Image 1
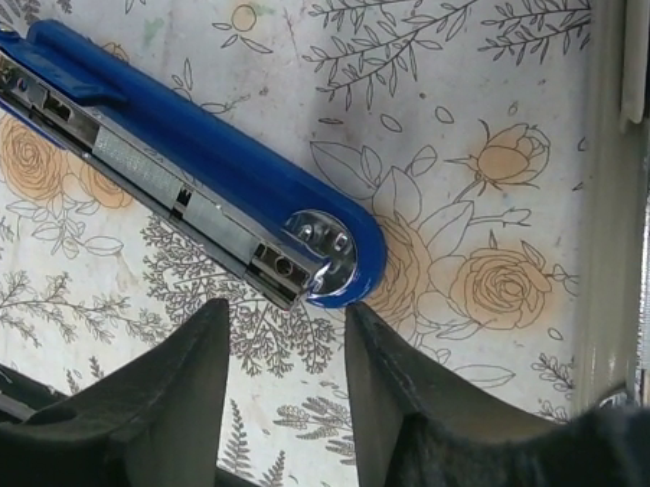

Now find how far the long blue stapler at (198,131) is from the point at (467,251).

9.4 centimetres

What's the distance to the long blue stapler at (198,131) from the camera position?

18.5 centimetres

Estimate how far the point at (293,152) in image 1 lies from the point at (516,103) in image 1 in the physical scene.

6.8 centimetres

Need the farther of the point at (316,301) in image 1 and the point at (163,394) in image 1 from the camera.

the point at (316,301) in image 1

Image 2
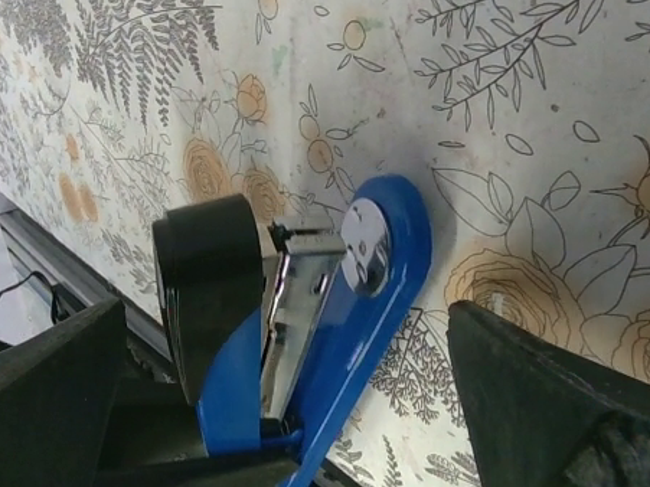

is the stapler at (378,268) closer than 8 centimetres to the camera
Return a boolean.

false

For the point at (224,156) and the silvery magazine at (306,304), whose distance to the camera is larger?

the point at (224,156)

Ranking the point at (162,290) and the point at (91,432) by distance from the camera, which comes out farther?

the point at (162,290)

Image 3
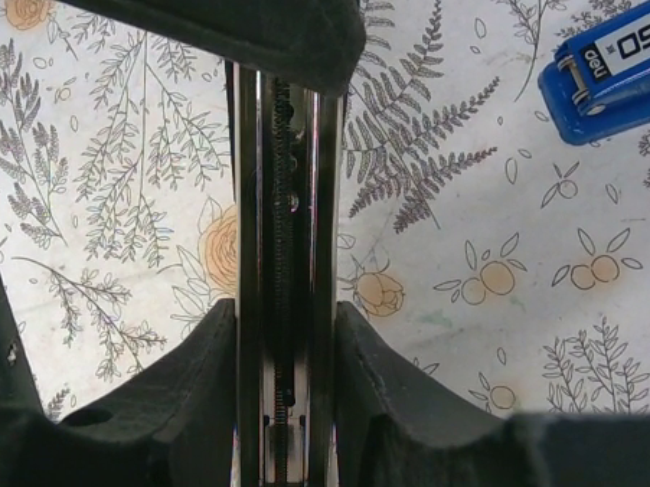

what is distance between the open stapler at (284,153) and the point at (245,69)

1.8 centimetres

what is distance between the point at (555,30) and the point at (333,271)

15.8 centimetres

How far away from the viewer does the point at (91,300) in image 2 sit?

46.0 centimetres

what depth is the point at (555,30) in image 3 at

22.2 centimetres

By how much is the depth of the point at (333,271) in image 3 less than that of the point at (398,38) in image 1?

3.6 centimetres

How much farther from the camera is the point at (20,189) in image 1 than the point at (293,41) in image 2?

5.3 centimetres

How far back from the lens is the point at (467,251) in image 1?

17.2 centimetres

